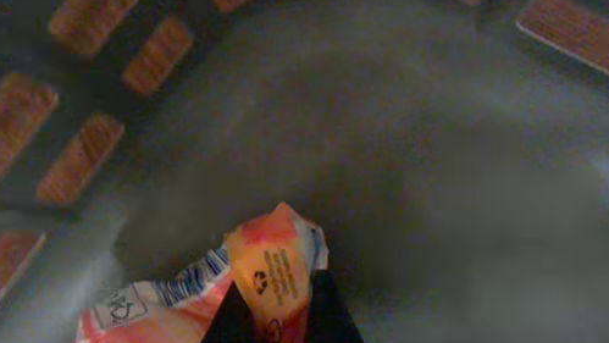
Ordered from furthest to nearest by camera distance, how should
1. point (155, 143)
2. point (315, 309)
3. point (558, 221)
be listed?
1. point (155, 143)
2. point (558, 221)
3. point (315, 309)

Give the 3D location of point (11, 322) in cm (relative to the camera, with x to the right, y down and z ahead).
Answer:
(-9.1, 4.7, 12.0)

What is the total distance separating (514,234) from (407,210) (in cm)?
2.8

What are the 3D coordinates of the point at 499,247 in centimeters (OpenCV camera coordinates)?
(5.1, 2.0, 10.7)

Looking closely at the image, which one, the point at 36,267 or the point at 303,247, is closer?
the point at 303,247

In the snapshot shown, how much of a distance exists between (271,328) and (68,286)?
87 mm

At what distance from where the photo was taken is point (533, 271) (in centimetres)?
10.5

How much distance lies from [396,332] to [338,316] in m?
0.043

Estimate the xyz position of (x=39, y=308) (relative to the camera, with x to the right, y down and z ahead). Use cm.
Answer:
(-8.4, 4.3, 12.2)

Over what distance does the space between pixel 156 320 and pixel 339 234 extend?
0.056 m

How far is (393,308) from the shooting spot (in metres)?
0.110

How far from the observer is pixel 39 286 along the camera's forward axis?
0.397 ft

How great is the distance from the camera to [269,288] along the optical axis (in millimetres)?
89

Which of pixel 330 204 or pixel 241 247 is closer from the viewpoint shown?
pixel 241 247

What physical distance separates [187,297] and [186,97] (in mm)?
61

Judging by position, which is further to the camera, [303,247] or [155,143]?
[155,143]

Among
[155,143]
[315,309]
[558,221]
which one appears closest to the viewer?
[315,309]

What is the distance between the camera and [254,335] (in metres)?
0.069

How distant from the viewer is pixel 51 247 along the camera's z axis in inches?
4.73

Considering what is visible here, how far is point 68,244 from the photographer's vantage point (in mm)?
122

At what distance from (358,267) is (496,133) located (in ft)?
0.174

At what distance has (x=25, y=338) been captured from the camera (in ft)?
0.399

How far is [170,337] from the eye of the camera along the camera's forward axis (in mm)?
106
